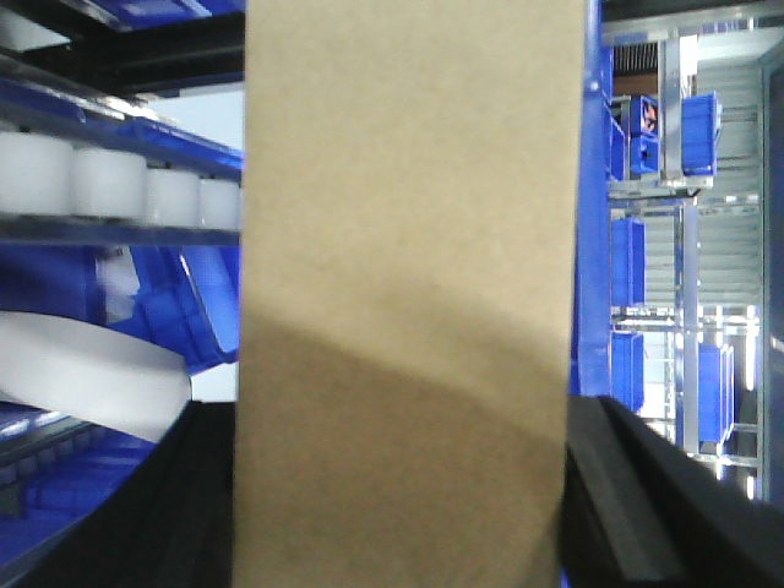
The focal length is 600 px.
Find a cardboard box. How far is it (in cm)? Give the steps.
Location: (410, 282)
Edges: (243, 289), (571, 298)
Size in the image = sqrt((571 - 243)**2 + (298 - 289)**2) = 328 px
Real size ~ 4.9 cm
Depth = focal length * real size / size in the image = 600 * 4.9 / 328 = 9.0 cm
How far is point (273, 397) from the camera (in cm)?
9.2
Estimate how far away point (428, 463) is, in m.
0.091
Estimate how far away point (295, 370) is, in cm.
9.2
